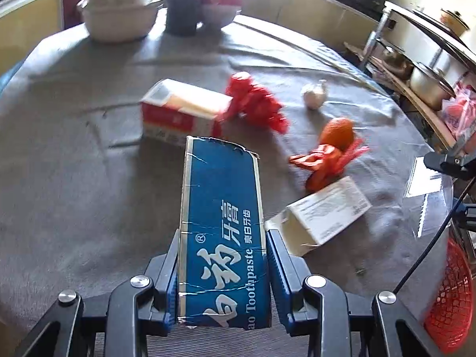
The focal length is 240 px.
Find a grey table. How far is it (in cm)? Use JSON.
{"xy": [47, 179], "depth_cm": 19.0}
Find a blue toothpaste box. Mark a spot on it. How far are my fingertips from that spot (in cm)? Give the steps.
Where the fingertips would meet: at (224, 237), depth ≈ 13.1 cm
Blue toothpaste box: at (221, 219), depth ≈ 10.6 cm
Ahead = object depth - fingertip depth = 10.6 - 13.1 = -2.5 cm
Right of the fingertips ≈ -0.1 cm
Down from the fingertips ≈ -1.5 cm
Distance = sqrt(ahead^2 + right^2 + down^2) = sqrt((-2.5)^2 + (-0.1)^2 + (-1.5)^2) = 2.9 cm
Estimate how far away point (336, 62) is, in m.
0.558
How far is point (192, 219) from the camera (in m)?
0.102
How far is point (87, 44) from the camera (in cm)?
37.4
